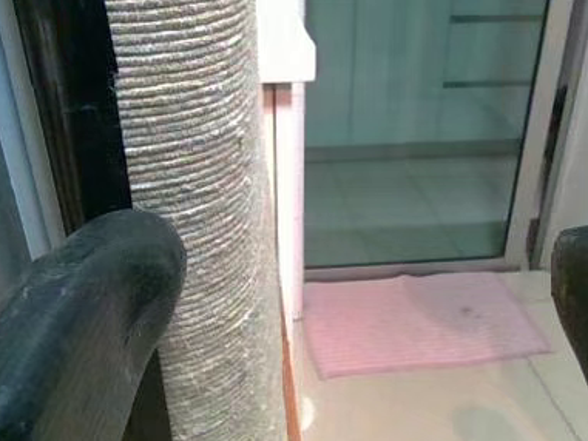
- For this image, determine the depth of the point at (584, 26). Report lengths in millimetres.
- 1272 mm
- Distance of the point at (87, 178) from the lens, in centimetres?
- 10.1 cm
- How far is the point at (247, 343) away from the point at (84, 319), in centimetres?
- 6.8 cm
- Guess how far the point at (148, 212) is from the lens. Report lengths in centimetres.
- 10.3 cm
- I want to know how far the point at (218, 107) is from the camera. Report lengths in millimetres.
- 108 mm
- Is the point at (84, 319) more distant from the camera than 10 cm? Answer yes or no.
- no
